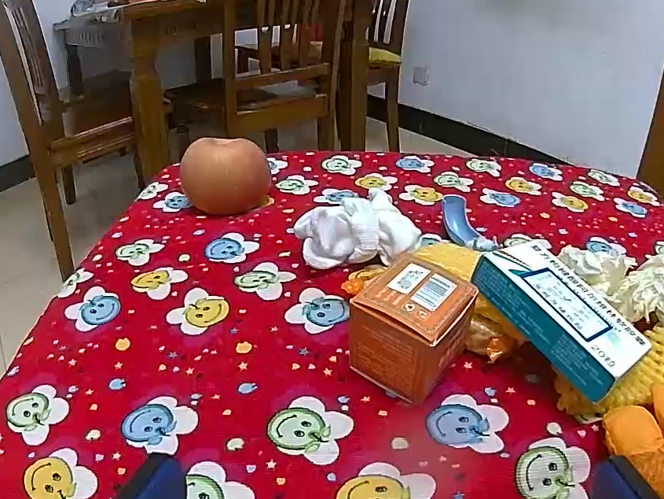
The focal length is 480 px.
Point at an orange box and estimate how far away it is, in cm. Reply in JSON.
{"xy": [409, 318], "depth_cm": 20.6}
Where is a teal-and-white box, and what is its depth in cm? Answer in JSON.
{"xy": [548, 304], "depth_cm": 21.7}
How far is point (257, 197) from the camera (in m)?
0.379
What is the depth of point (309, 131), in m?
2.124
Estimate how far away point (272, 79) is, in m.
1.134
